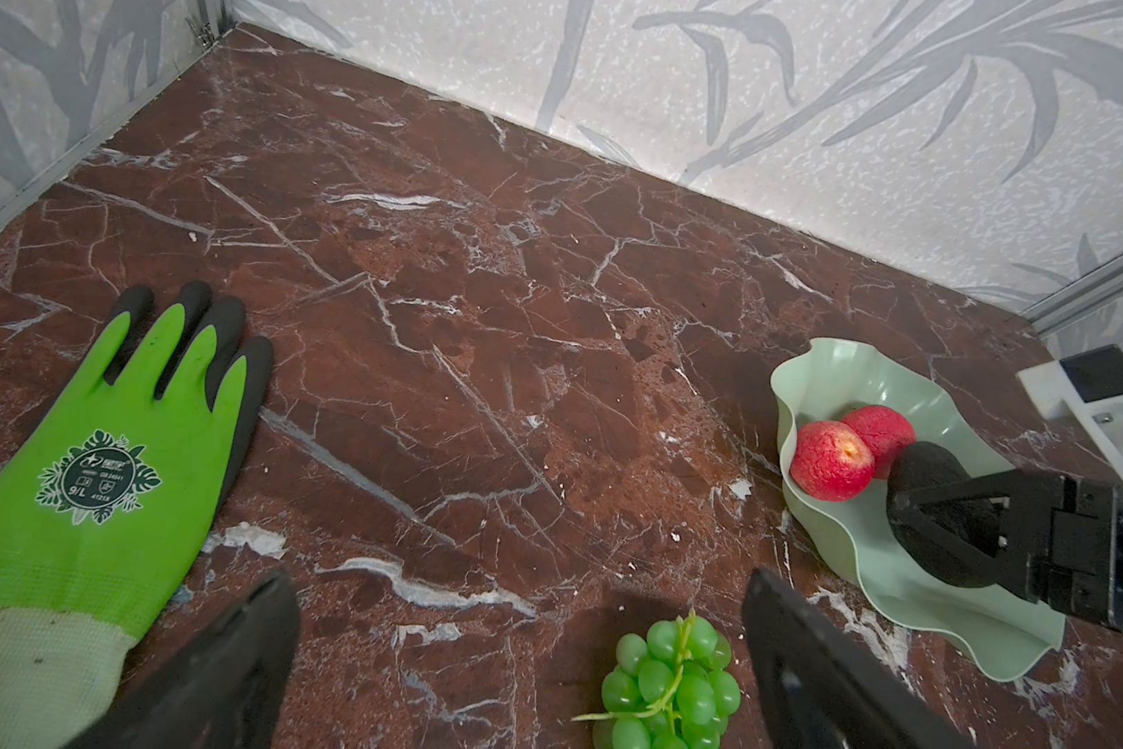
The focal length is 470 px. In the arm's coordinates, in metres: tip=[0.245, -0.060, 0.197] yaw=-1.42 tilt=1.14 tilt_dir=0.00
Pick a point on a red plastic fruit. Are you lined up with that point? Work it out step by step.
Red plastic fruit: pixel (833, 466)
Where the gripper would land if it went straight down: (398, 673)
Error right in the picture: about 0.294 m
Error up in the picture: about 0.116 m
Picture right, in the arm's axes = (cos(yaw), sin(yaw)) = (cos(-1.42), sin(-1.42)) = (0.150, -0.989)
Picture up, in the arm's axes = (-sin(yaw), cos(yaw)) = (0.989, 0.150)
Move = error right * picture right + error up * picture up = 0.294 * (0.150, -0.989) + 0.116 * (0.989, 0.150) = (0.159, -0.273) m
Goal = tip + move = (0.245, -0.060) + (0.159, -0.273) = (0.404, -0.333) m
Distance to move = sqrt(0.159^2 + (-0.273)^2) = 0.316 m
Lined up (within 0.02 m)? 0.316 >= 0.02, so no
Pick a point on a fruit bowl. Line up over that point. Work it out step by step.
Fruit bowl: pixel (999, 629)
Where the gripper would land if it went straight down: (398, 673)
Error right in the picture: about 0.372 m
Error up in the picture: about 0.019 m
Picture right, in the arm's axes = (cos(yaw), sin(yaw)) = (cos(-1.42), sin(-1.42)) = (0.150, -0.989)
Picture up, in the arm's axes = (-sin(yaw), cos(yaw)) = (0.989, 0.150)
Move = error right * picture right + error up * picture up = 0.372 * (0.150, -0.989) + 0.019 * (0.989, 0.150) = (0.075, -0.365) m
Goal = tip + move = (0.245, -0.060) + (0.075, -0.365) = (0.320, -0.425) m
Distance to move = sqrt(0.075^2 + (-0.365)^2) = 0.373 m
Lined up already (within 0.02 m)? 0.373 >= 0.02, so no
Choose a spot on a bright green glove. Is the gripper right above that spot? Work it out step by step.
Bright green glove: pixel (51, 579)
Where the gripper would land if it went straight down: (398, 673)
Error right in the picture: about -0.159 m
Error up in the picture: about 0.031 m
Picture right, in the arm's axes = (cos(yaw), sin(yaw)) = (cos(-1.42), sin(-1.42)) = (0.150, -0.989)
Picture up, in the arm's axes = (-sin(yaw), cos(yaw)) = (0.989, 0.150)
Move = error right * picture right + error up * picture up = -0.159 * (0.150, -0.989) + 0.031 * (0.989, 0.150) = (0.007, 0.162) m
Goal = tip + move = (0.245, -0.060) + (0.007, 0.162) = (0.252, 0.102) m
Distance to move = sqrt(0.007^2 + 0.162^2) = 0.162 m
Lined up (within 0.02 m)? 0.162 >= 0.02, so no
